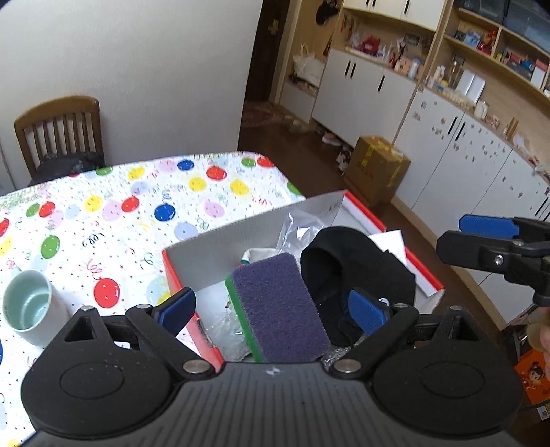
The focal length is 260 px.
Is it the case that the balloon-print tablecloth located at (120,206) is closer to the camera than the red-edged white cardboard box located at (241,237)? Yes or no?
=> no
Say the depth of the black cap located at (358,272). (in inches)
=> 10 inches
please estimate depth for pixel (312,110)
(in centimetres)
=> 244 centimetres
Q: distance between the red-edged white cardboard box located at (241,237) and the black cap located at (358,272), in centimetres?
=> 14 centimetres
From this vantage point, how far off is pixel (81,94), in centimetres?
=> 75 centimetres
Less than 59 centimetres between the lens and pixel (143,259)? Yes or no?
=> yes
